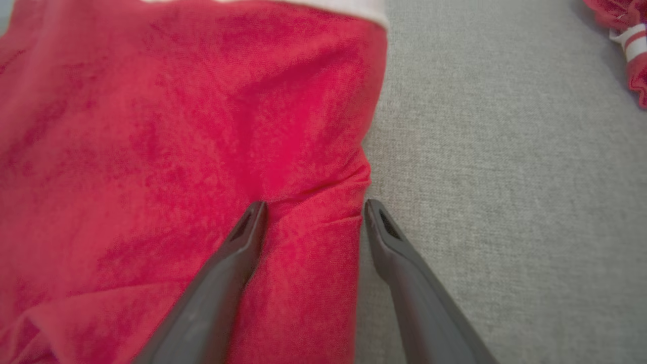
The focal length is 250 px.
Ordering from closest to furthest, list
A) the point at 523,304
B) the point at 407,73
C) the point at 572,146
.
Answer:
the point at 523,304
the point at 572,146
the point at 407,73

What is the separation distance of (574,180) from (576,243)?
1.25 inches

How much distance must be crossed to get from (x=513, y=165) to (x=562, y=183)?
2.2cm

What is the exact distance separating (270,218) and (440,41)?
0.541ft

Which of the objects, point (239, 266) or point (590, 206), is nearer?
point (239, 266)

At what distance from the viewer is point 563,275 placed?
3.63 inches

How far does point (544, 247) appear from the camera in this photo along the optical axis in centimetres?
9.7

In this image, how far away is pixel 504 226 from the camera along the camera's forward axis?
0.337 ft

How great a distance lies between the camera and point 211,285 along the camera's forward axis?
7.1 cm

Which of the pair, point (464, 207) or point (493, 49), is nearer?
point (464, 207)

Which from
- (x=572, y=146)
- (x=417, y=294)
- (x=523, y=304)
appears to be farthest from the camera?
(x=572, y=146)

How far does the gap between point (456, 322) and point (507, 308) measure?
1.83 inches

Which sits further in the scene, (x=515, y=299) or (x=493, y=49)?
(x=493, y=49)

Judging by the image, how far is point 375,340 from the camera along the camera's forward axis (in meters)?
0.090

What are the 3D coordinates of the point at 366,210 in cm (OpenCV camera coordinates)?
(1.9, 0.4, 10.9)

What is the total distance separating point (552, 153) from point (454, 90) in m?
0.060

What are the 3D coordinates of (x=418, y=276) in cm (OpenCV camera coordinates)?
(2.9, 2.3, 7.4)

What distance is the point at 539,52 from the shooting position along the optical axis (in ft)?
0.499

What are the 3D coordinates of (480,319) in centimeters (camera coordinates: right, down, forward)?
(5.8, 4.4, 8.9)

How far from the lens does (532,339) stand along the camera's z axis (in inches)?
3.32

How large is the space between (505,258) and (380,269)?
52mm

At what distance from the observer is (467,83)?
14.3 cm

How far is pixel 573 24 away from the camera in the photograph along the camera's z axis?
0.168m
